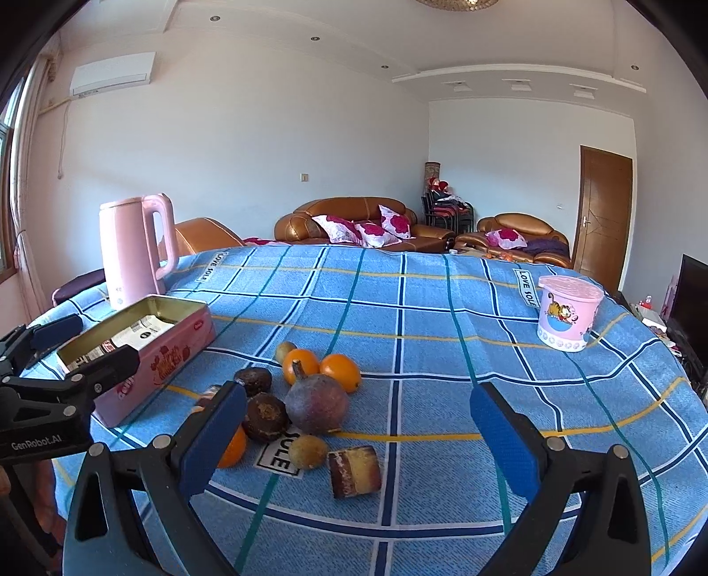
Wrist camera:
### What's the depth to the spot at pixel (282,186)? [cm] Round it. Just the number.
257

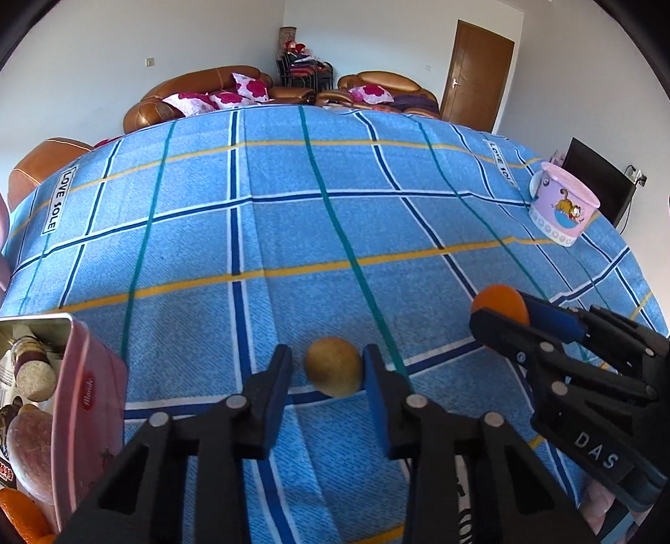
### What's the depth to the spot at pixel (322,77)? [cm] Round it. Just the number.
295

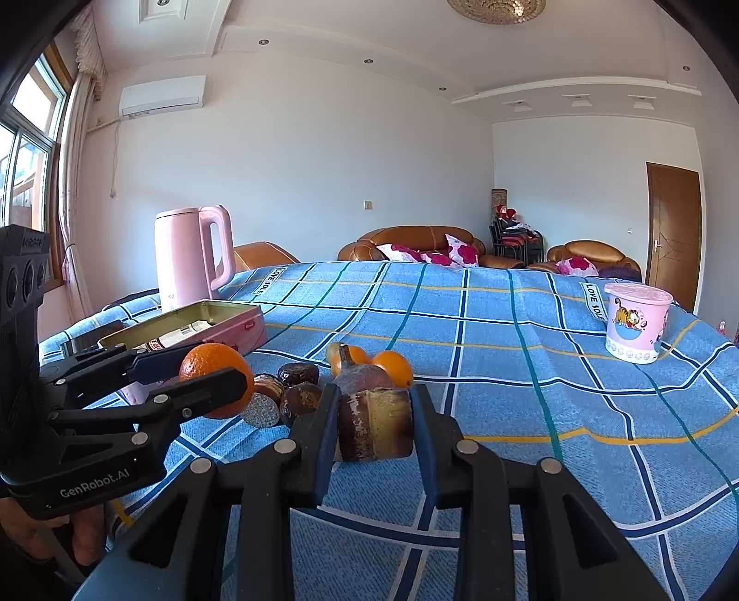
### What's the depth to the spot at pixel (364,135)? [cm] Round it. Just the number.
263

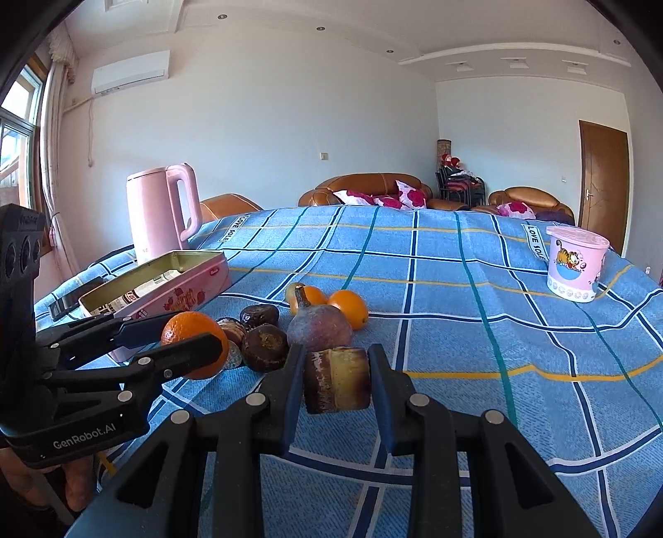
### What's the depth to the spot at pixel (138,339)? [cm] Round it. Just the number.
13

